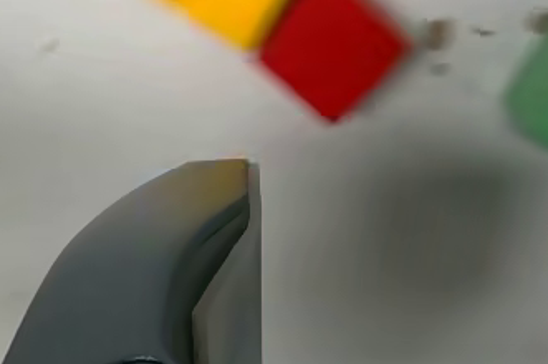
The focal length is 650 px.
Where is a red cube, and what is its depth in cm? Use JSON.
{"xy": [331, 48], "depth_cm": 23.3}
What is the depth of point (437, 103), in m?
0.27
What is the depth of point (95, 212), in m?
0.30
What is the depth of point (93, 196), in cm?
29.8
